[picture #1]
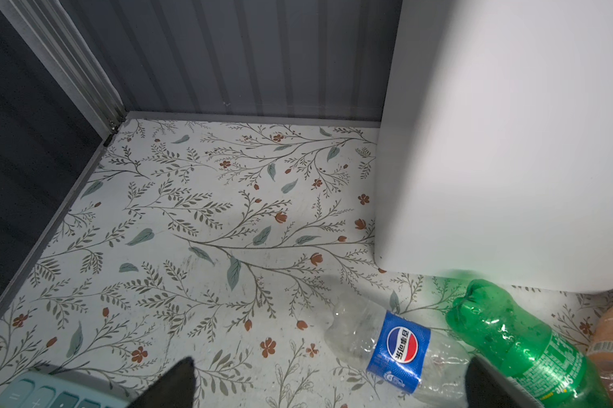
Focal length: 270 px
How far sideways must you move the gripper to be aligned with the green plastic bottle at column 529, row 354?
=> Right: 171 mm
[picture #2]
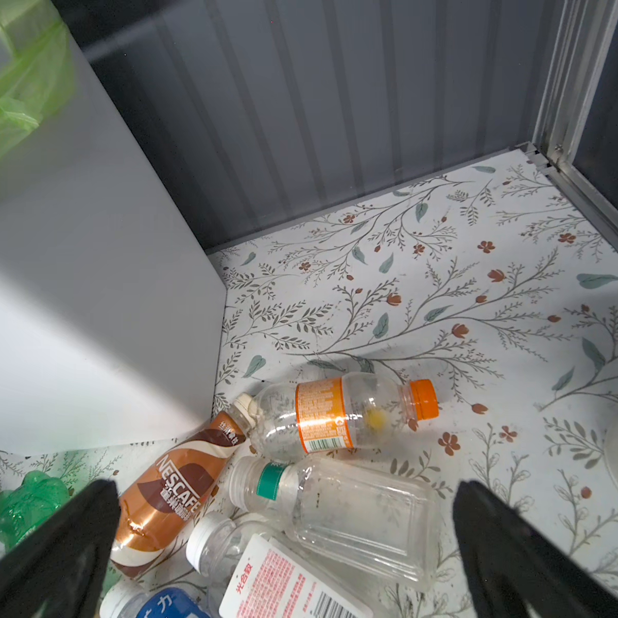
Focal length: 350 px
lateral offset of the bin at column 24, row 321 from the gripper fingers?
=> Left: 153 mm
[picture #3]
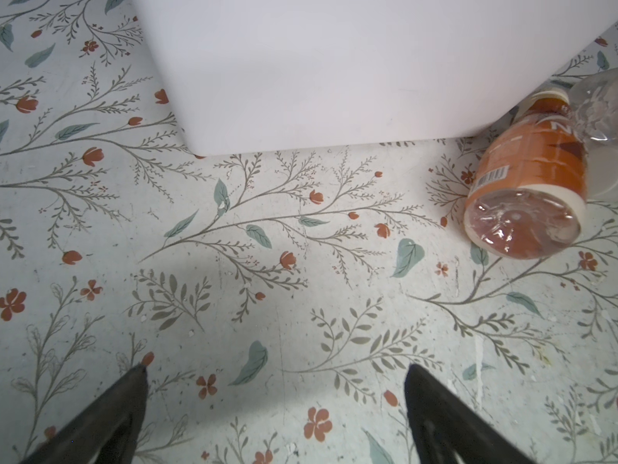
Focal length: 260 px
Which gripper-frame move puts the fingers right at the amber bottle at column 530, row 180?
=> Right: 153 mm, up: 44 mm, forward: 87 mm
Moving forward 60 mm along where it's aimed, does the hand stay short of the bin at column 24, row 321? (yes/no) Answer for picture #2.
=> Yes
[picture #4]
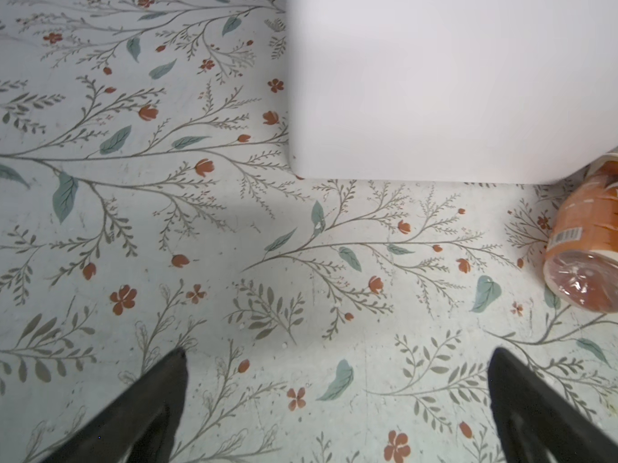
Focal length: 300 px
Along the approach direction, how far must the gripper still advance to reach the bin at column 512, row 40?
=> 103 mm
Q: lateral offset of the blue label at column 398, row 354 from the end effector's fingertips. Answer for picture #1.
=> Right: 60 mm
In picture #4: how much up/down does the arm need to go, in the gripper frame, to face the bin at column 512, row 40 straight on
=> Up: 84 mm
